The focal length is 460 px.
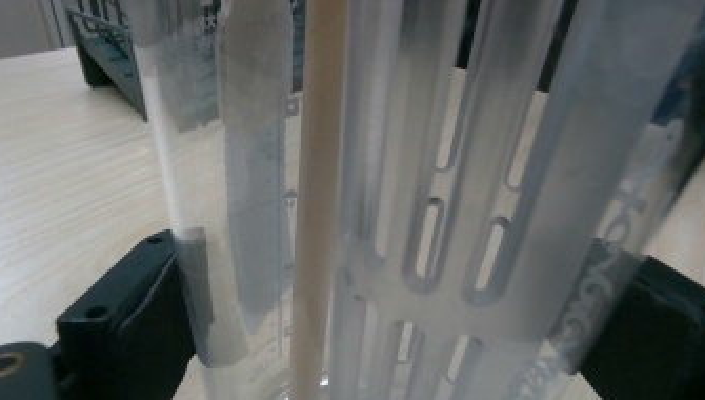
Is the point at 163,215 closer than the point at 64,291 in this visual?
No

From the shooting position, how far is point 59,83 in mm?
378

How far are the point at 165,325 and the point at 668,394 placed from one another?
0.080m

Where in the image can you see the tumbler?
[398, 226]

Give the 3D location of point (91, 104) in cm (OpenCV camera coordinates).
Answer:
(-20.0, -7.3, 34.6)

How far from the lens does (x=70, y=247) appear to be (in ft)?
0.671

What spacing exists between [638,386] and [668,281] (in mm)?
18

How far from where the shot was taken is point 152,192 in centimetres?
24.8

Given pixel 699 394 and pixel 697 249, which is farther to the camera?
pixel 697 249

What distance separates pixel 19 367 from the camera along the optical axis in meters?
0.057

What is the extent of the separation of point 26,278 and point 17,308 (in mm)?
18

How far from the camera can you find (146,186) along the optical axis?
9.97 inches

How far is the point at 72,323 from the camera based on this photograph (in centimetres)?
6.0

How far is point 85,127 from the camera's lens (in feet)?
1.018

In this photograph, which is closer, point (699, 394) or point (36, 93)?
point (699, 394)

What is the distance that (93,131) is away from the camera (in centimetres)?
30.5

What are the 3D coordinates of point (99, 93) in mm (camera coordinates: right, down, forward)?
(-203, -85, 363)
